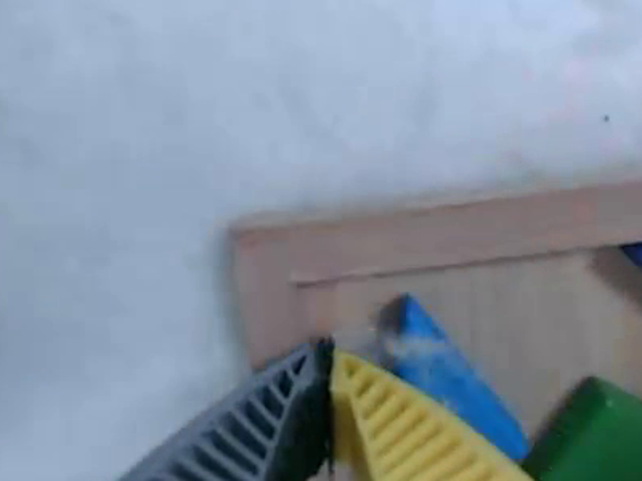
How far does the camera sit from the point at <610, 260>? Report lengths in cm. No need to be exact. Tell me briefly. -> 11 centimetres, roughly.
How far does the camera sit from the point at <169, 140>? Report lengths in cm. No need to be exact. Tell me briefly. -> 12 centimetres, roughly.
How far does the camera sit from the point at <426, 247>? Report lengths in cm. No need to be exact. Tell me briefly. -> 11 centimetres, roughly.
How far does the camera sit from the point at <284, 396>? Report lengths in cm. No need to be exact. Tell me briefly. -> 11 centimetres, roughly.
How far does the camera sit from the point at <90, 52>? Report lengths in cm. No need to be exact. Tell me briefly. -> 11 centimetres, roughly.
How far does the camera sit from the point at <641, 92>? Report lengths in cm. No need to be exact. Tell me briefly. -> 11 centimetres, roughly.
